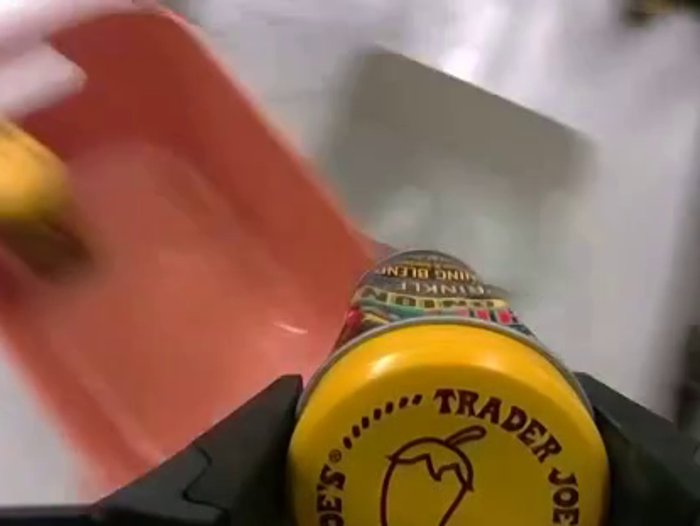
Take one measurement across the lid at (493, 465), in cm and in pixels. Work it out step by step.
Actual size ≈ 4.5 cm
Edges: (289, 465), (606, 465)
Apparent size = 606 - 289 = 317 px
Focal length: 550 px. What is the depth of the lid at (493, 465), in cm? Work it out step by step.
Depth = focal length × actual size / apparent size = 550 × 4.5 / 317 = 7.8 cm
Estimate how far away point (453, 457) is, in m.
0.077
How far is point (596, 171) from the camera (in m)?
0.532
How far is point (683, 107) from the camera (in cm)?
59.3
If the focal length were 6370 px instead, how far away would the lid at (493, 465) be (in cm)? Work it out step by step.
Depth = focal length × actual size / apparent size = 6370 × 4.5 / 317 = 90.4 cm
